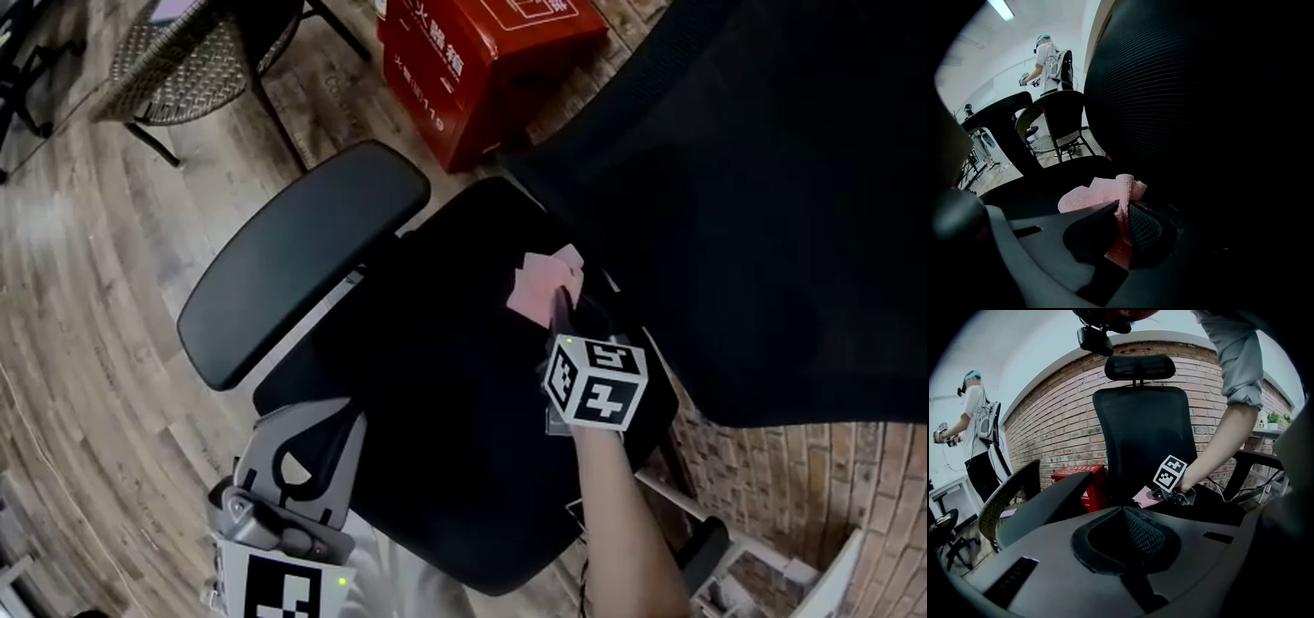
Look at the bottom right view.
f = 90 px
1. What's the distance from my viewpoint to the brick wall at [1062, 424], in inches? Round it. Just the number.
25
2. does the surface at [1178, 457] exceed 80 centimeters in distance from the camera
No
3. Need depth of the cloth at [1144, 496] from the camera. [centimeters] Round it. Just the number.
37
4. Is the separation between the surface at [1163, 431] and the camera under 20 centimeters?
No
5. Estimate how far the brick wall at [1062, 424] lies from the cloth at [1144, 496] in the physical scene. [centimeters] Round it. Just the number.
80
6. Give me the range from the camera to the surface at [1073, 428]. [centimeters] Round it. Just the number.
64
